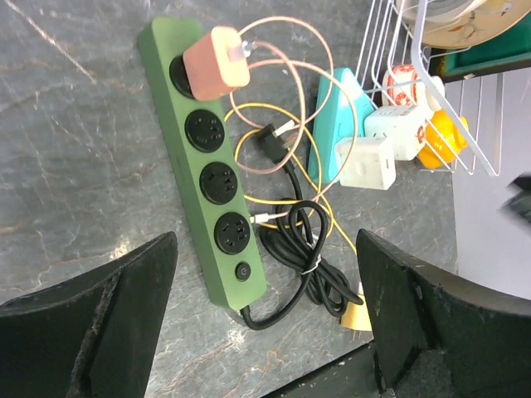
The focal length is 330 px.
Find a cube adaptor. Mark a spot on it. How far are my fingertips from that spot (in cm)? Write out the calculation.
Where the fingertips would meet: pixel (266, 240), depth ~ 14.9 cm
Cube adaptor: pixel (214, 74), depth ~ 23.5 cm
Ahead = object depth - fingertip depth = 23.5 - 14.9 = 8.6 cm
Right of the fingertips ~ -3.9 cm
Down from the fingertips ~ -11.0 cm
Total distance = sqrt(ahead**2 + right**2 + down**2) = sqrt(8.6**2 + (-3.9)**2 + (-11.0)**2) = 14.5 cm
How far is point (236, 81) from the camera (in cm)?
23.9
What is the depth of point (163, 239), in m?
0.13
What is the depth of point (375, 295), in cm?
12.2
